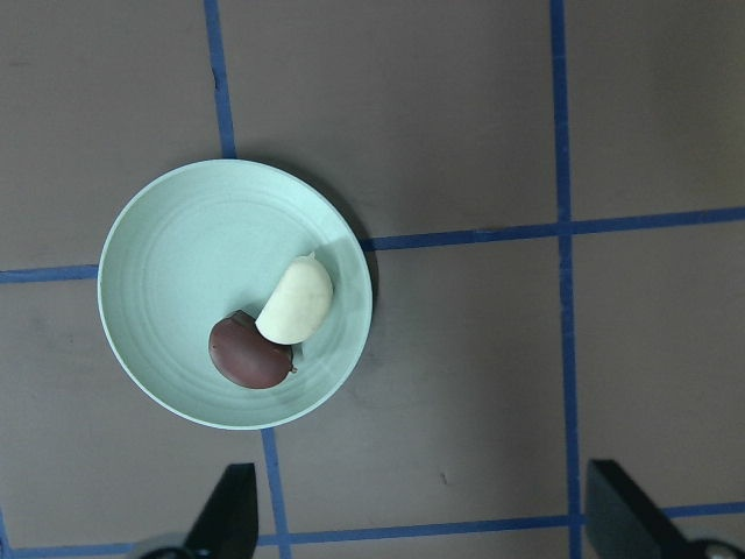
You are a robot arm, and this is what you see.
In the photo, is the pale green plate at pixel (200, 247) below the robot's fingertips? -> no
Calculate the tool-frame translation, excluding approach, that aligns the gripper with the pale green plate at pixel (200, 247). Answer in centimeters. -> 14.5 cm to the left, then 5.7 cm up
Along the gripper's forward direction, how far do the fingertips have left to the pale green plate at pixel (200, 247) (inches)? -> approx. 10.1 in
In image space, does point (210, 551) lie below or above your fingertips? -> below
